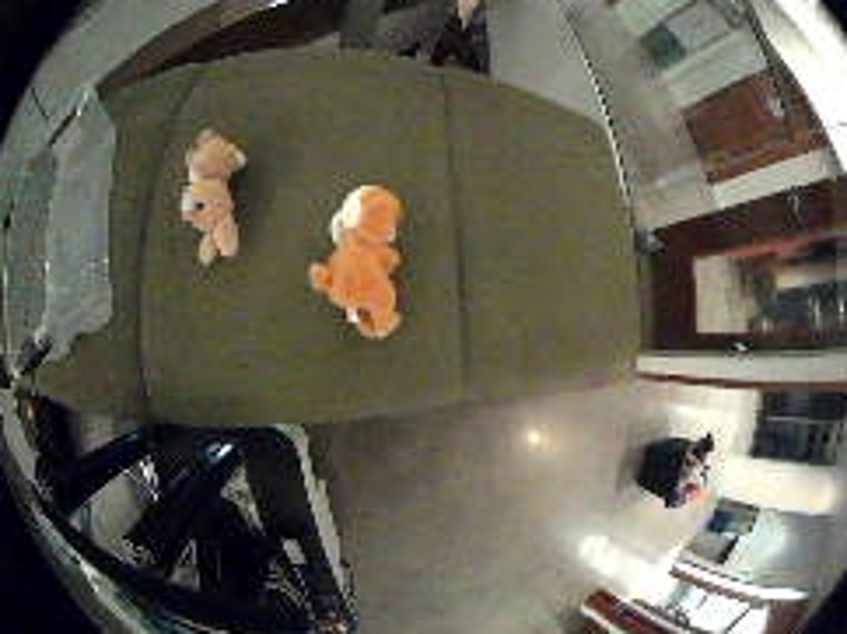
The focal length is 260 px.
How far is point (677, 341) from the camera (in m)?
1.255
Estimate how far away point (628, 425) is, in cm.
129.1
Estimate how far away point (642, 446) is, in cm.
134.0
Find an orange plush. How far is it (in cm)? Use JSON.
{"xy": [351, 278], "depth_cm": 29.2}
